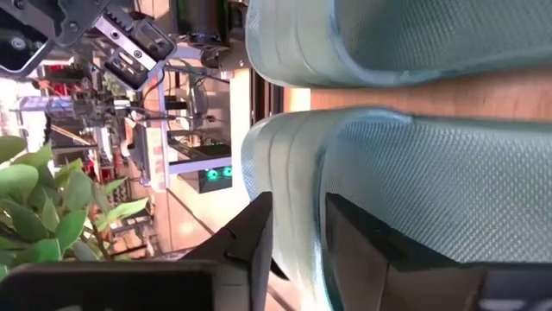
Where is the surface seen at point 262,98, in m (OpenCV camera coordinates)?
(-0.029, -0.110, 0.521)

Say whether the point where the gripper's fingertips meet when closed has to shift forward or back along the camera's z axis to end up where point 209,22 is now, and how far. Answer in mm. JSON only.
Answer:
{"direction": "forward", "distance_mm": 244}

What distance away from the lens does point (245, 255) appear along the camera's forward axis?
5.9cm

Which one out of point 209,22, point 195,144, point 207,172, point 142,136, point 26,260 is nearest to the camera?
point 26,260

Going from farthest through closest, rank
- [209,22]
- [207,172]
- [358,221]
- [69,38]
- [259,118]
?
[207,172]
[259,118]
[209,22]
[69,38]
[358,221]

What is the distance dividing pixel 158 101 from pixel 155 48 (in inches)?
46.77

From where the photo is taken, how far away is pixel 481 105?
11.4 centimetres

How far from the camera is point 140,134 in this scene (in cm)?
134.9

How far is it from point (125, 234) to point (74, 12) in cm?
628.9

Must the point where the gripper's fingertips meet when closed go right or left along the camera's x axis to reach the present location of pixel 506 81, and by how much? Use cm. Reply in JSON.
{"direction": "right", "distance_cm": 7.8}

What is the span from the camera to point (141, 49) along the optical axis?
0.226 meters

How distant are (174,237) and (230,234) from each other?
4640 millimetres

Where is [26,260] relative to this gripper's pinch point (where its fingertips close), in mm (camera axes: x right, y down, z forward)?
(-153, 39, 47)

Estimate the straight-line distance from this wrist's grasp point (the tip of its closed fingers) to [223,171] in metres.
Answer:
1.851

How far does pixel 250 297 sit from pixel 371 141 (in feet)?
0.247

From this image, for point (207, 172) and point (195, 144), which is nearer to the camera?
point (207, 172)

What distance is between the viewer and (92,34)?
0.684ft

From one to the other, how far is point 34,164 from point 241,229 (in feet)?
0.717

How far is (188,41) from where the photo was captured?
1.192 feet

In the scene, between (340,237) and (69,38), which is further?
(69,38)

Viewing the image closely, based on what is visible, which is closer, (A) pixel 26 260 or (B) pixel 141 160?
(A) pixel 26 260

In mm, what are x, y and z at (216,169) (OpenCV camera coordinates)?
(-415, 79, 1888)

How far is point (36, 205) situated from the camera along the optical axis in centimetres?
18.5

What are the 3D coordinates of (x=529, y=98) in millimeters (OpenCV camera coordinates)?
(92, -22, 102)

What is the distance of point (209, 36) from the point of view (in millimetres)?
361

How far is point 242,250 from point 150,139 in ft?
4.509
